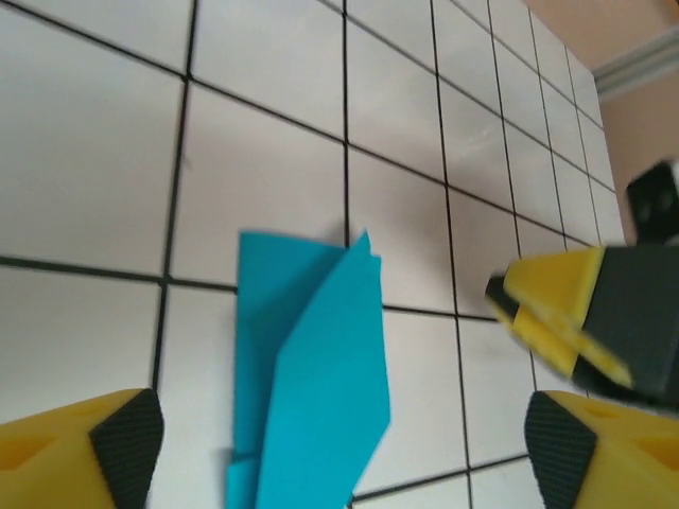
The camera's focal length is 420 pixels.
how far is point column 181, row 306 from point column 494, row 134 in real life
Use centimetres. 33.2
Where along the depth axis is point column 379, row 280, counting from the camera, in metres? 0.252
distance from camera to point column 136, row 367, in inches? 6.4
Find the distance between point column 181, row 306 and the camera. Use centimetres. 17.7
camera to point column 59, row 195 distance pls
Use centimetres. 15.7
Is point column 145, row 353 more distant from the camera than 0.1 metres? yes
